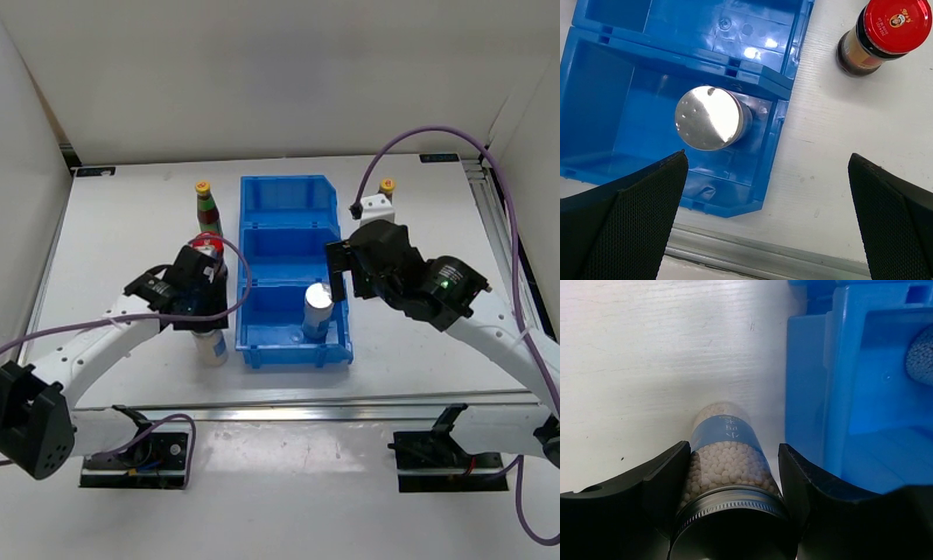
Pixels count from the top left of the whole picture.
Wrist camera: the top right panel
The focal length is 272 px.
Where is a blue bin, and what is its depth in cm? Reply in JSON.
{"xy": [682, 63], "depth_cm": 27.6}
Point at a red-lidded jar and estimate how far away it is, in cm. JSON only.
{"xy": [896, 20], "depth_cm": 25.9}
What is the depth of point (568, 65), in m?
0.273
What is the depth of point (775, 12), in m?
0.387
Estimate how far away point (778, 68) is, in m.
0.387
